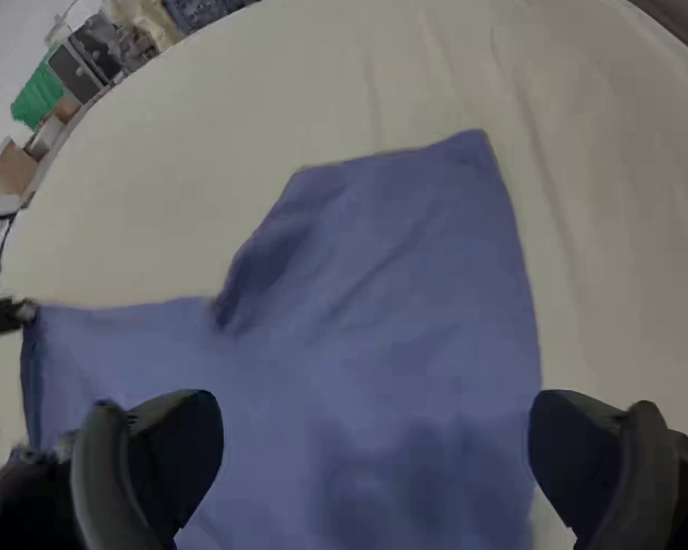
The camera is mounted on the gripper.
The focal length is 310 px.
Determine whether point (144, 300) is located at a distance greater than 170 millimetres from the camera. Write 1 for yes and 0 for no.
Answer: 1
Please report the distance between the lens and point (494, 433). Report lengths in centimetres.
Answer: 14.2
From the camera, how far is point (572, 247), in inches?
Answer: 6.5
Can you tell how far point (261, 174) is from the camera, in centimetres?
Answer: 28.9
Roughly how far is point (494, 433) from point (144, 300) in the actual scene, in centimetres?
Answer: 31.8
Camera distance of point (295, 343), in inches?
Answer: 8.0
